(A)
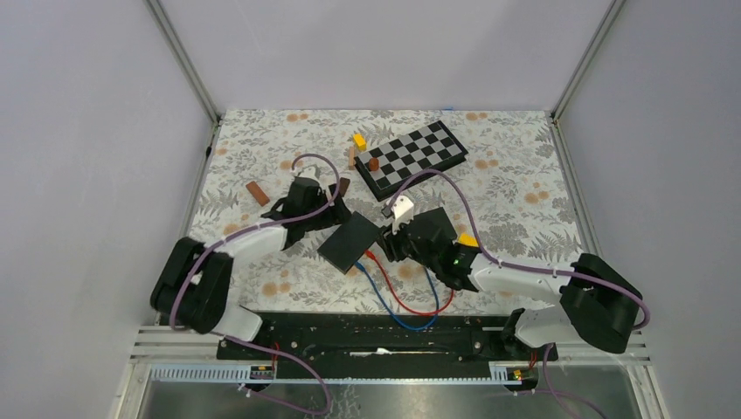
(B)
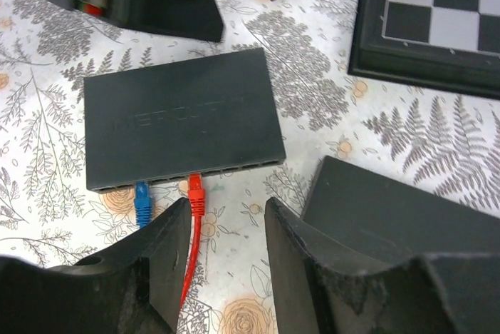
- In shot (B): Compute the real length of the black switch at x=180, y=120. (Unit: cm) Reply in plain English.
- Around 15.7 centimetres long.
